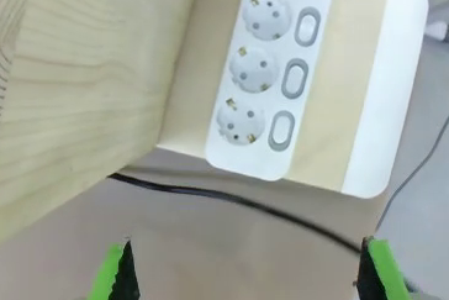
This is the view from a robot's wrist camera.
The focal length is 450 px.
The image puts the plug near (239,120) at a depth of 34.5 centimeters.
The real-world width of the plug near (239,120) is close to 3.8 centimeters.
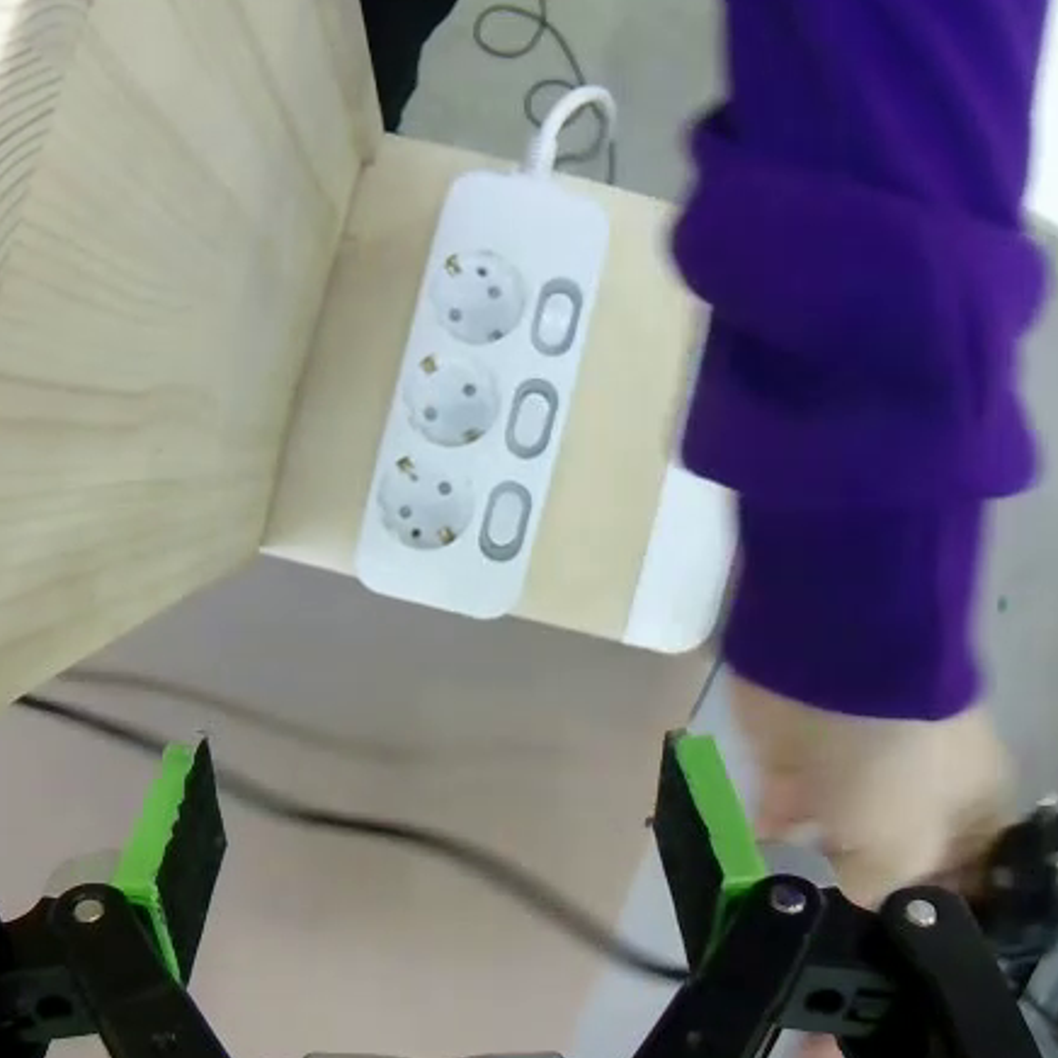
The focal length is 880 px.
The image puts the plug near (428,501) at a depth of 34.6 centimeters.
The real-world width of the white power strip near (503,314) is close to 6.7 centimeters.
